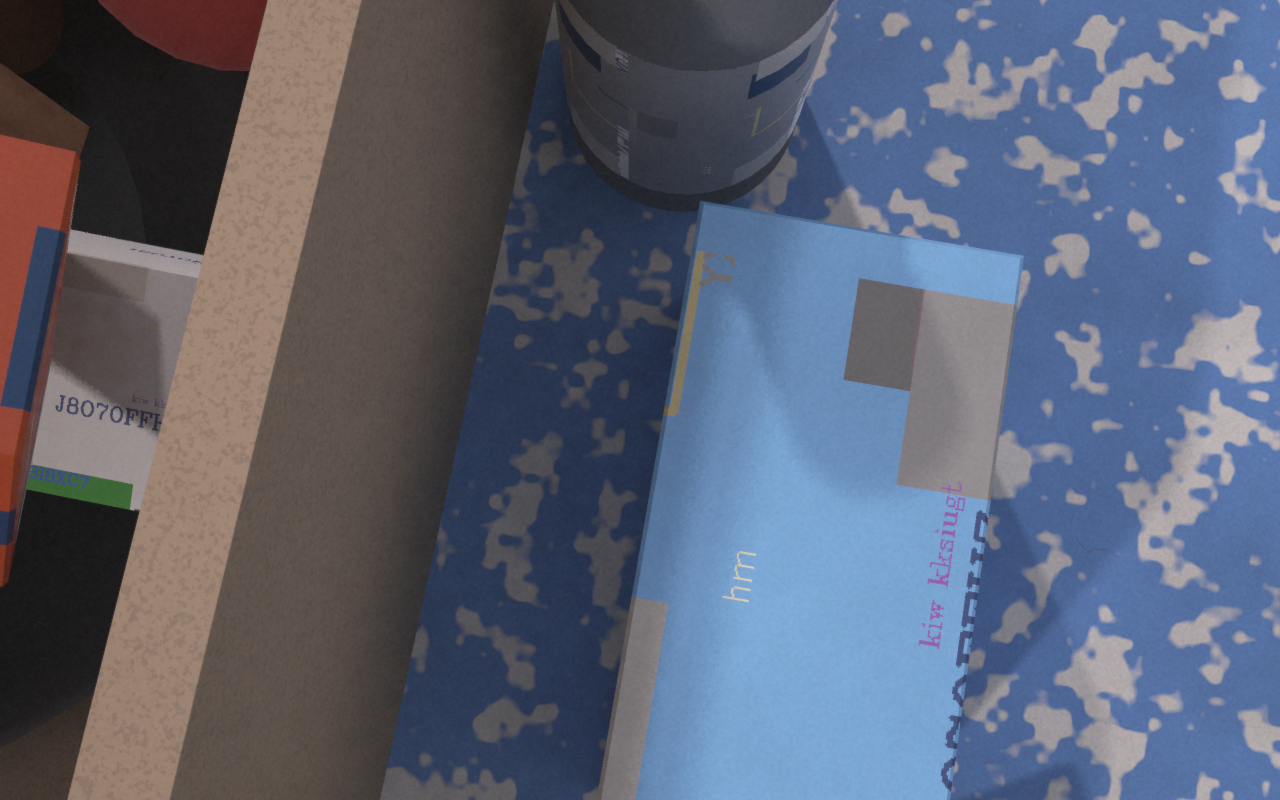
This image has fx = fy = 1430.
The actual distance between point (307, 236) and point (808, 69) is close to 5.8 inches.
From the viewpoint of this photo, point (307, 236) is 7.1 inches away.
In camera coordinates, point (69, 725) has a depth of 13.1 inches.
From where the picture was taken, point (442, 715) is about 13.2 inches away.
In this photo, of point (117, 99) and point (857, 406), the more distant one is point (117, 99).
The straight-line distance between point (442, 715) and point (772, 87) is 6.4 inches.
